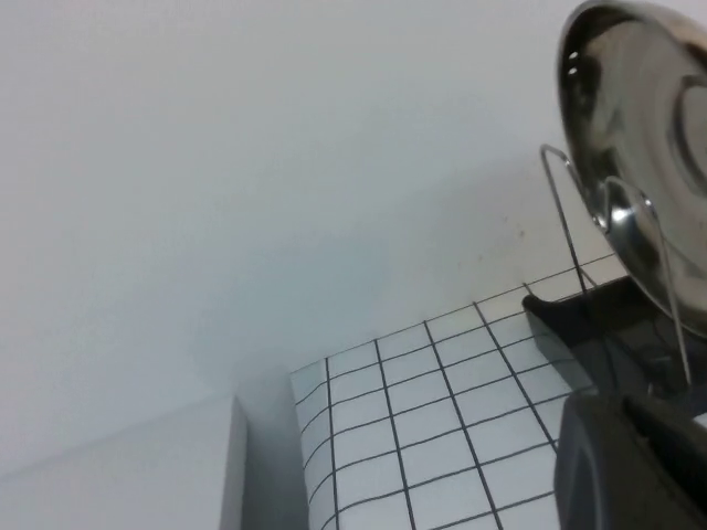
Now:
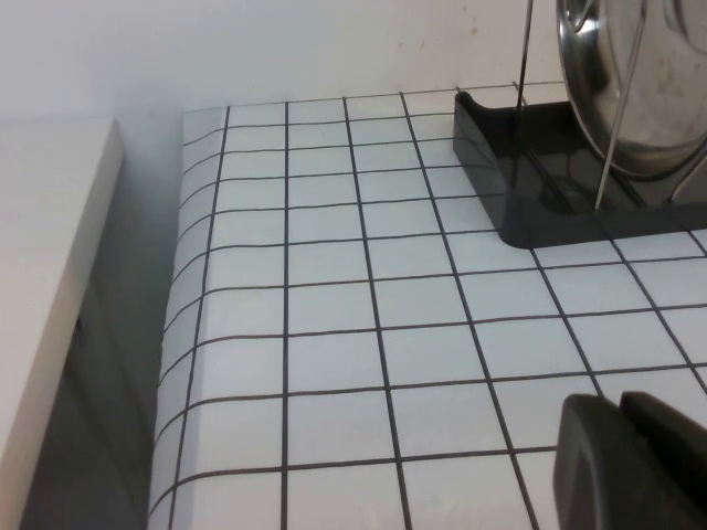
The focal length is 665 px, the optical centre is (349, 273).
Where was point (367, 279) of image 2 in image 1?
[490, 511]
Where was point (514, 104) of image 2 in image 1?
[579, 289]
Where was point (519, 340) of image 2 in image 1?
out of view
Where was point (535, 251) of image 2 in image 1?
hidden
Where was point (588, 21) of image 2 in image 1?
[620, 210]
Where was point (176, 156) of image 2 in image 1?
[291, 412]
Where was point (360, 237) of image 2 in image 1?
[473, 465]
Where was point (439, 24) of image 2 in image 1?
[489, 238]
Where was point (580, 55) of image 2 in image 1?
[624, 236]
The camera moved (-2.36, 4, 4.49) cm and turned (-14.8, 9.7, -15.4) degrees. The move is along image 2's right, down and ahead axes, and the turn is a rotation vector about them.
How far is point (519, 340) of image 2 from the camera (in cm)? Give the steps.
In image 1: out of view, so can't triangulate
Estimated depth ≈ 36.0 cm
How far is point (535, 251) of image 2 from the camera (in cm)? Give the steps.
In image 1: hidden, so can't triangulate
Estimated depth ≈ 41.6 cm
